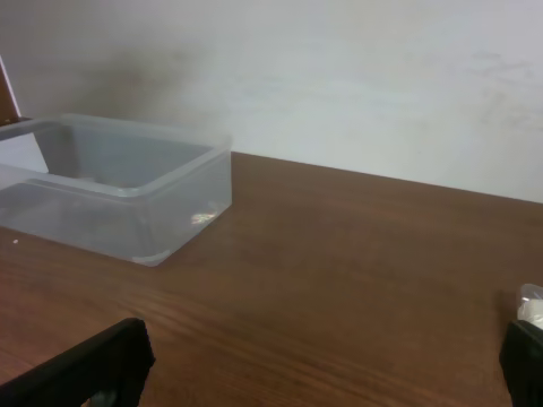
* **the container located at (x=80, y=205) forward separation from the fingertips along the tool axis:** 27.5 centimetres
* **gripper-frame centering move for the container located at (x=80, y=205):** 25.7 centimetres left, 9.1 centimetres down
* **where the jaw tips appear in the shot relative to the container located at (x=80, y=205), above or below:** below
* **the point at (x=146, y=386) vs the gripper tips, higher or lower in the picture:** lower
